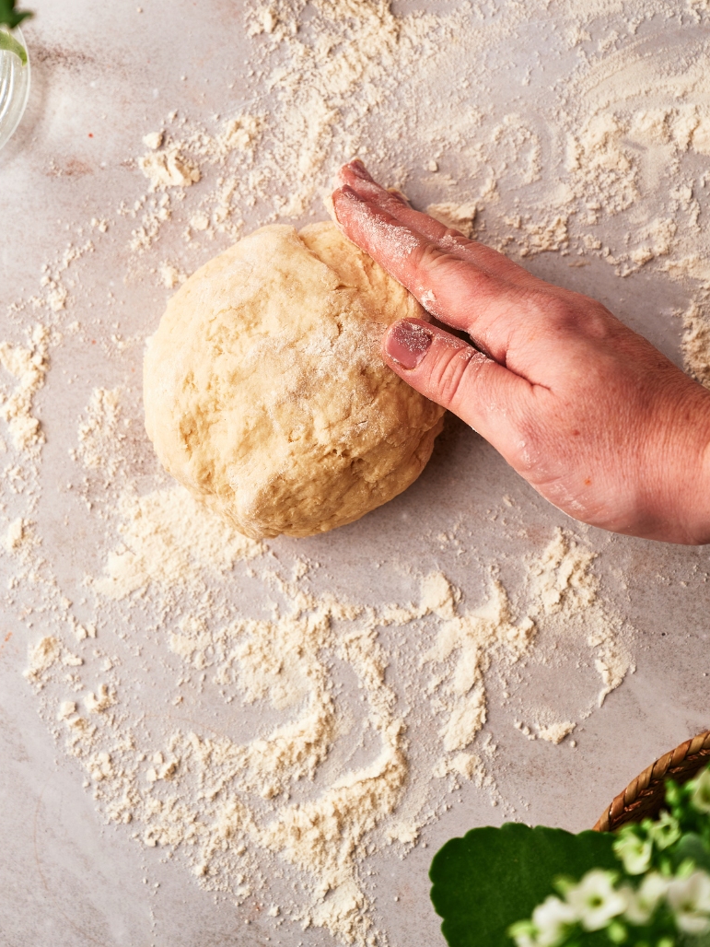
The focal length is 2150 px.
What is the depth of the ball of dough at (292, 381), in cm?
82.7
